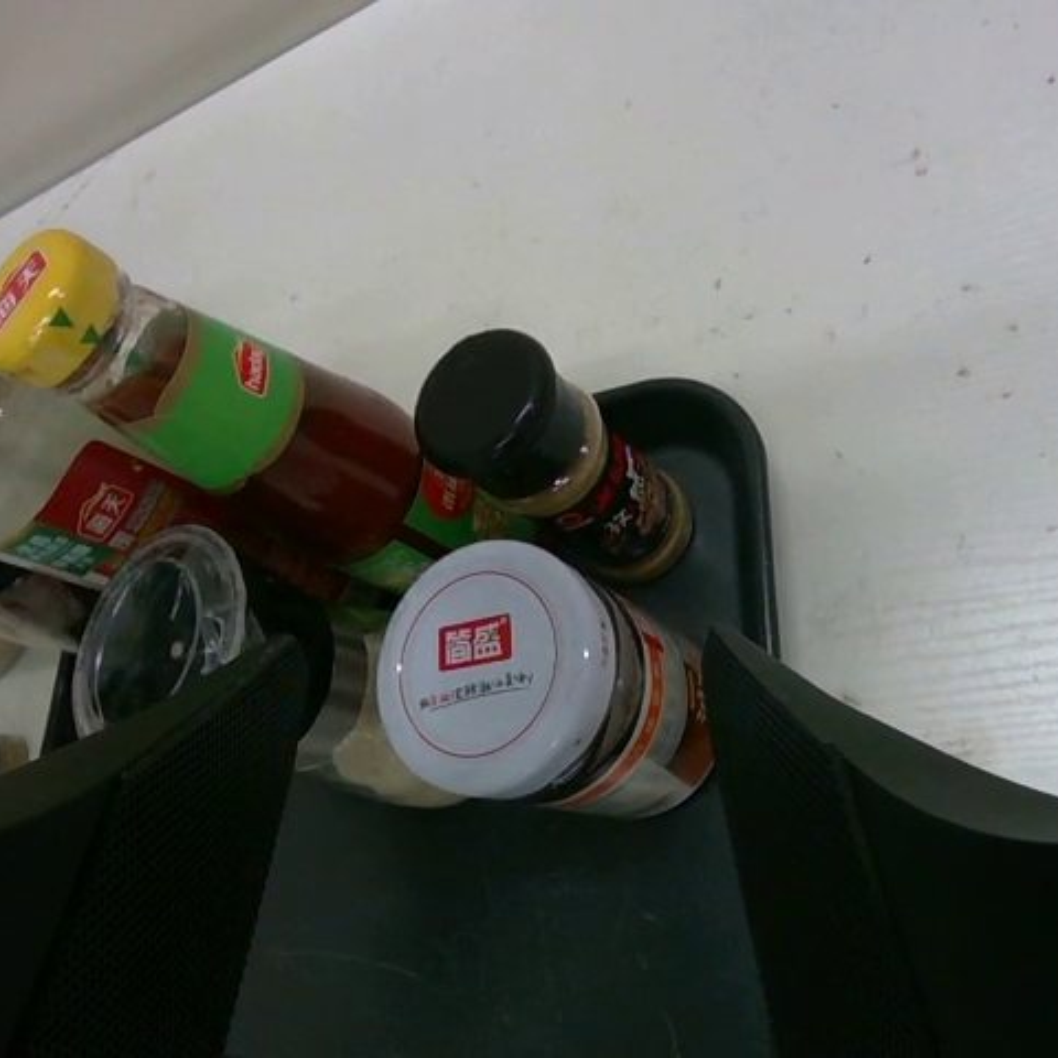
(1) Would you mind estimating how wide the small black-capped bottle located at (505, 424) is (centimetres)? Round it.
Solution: Roughly 4 centimetres.
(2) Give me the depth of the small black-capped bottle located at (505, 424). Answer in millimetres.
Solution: Its depth is about 212 millimetres.
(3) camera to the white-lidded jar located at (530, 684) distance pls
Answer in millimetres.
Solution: Approximately 196 millimetres.
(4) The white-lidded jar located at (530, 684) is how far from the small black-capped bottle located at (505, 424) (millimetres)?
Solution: 63 millimetres or so.
